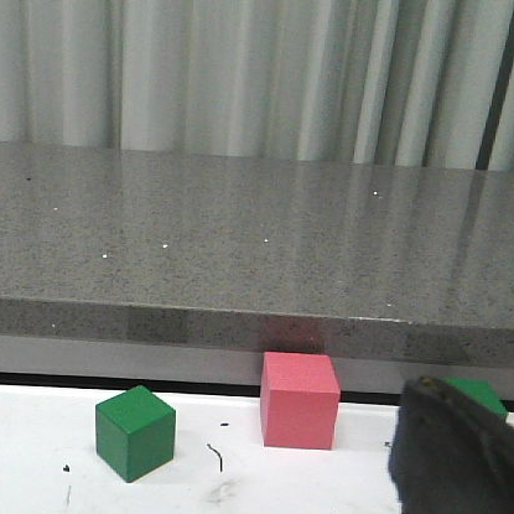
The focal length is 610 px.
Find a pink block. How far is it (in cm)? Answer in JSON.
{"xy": [301, 393], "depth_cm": 50.9}
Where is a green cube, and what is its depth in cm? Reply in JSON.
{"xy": [135, 424], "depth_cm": 47.5}
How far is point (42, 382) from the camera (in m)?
0.605
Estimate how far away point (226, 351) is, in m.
0.583
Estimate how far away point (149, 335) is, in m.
0.578
